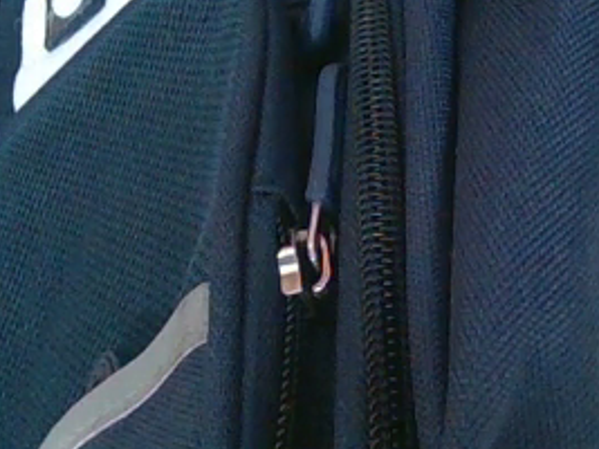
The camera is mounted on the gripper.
Nearer to camera: point (514, 304), or the silver zip slider seen at (297, 263)?
A) the silver zip slider seen at (297, 263)
B) point (514, 304)
Answer: B) point (514, 304)
Give an estimate of the distance between the silver zip slider seen at (297, 263) and point (458, 218).
A) 3 centimeters
B) 2 centimeters
C) 7 centimeters
D) 5 centimeters
Answer: A) 3 centimeters
Assess if point (328, 245) is at a larger distance from the camera than point (458, 218).
A) No
B) Yes
Answer: B) Yes
How far from the camera would you say point (185, 167) is?
A) 18 centimeters
B) 5 centimeters
C) 10 centimeters
Answer: A) 18 centimeters
Along the viewing direction, how far away is point (483, 328)?
A) 10 centimeters
B) 7 centimeters
Answer: A) 10 centimeters
